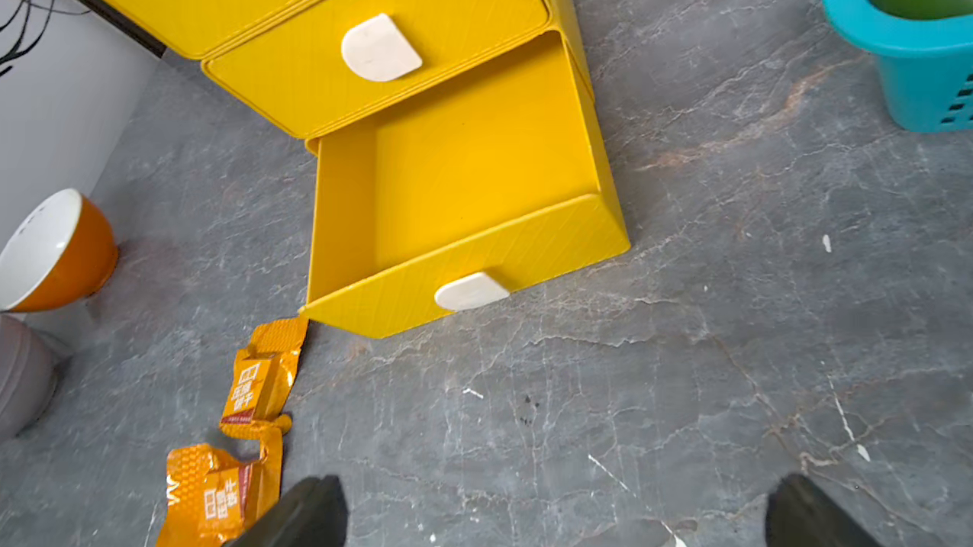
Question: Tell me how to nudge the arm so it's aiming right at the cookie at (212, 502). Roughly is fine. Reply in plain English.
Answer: The planar move that aligns the end effector with the cookie at (212, 502) is 212 mm left and 204 mm down.

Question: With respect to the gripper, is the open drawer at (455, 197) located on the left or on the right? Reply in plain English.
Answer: For alignment with the open drawer at (455, 197), the direction of travel is left.

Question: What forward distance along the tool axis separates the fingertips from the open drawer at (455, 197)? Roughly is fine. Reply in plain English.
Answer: Measured along the approach axis, the fingertips are short of the open drawer at (455, 197) by 266 mm.

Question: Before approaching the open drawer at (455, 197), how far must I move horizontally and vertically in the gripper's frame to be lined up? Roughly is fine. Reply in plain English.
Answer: Aligning the claw with the open drawer at (455, 197) in the gripper's frame takes 73 mm left and 67 mm down.

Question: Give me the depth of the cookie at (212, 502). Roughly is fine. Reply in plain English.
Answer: The photo places the cookie at (212, 502) at a depth of 315 mm.

